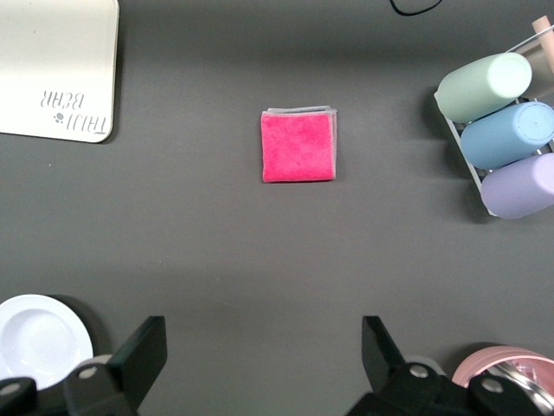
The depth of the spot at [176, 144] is 591 millimetres.
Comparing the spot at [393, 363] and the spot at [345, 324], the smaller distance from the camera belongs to the spot at [393, 363].
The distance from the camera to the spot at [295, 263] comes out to 589 millimetres.
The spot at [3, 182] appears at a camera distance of 632 millimetres.
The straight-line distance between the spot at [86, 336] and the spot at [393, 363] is 669 millimetres.
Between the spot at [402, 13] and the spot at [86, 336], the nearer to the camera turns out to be the spot at [402, 13].
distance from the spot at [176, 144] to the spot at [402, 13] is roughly 435 millimetres
